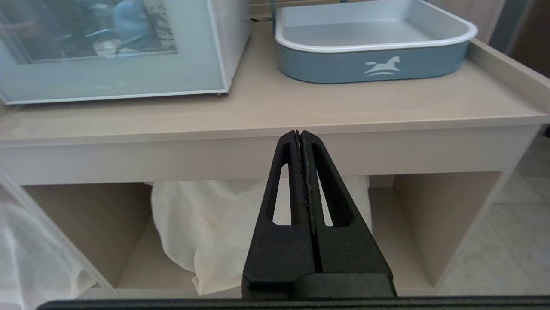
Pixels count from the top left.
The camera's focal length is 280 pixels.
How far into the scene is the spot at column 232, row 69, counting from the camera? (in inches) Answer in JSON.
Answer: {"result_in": 18.1}
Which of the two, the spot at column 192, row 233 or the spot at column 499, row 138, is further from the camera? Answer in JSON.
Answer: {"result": "spot at column 192, row 233"}
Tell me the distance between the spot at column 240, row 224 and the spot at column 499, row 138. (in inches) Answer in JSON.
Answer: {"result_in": 20.1}
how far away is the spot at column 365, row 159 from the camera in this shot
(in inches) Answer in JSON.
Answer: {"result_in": 16.2}
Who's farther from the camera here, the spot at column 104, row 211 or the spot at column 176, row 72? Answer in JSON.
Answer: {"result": "spot at column 104, row 211"}
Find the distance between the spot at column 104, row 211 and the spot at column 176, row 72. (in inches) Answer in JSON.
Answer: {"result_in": 18.7}
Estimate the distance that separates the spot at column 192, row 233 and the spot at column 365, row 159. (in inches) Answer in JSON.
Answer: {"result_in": 18.5}
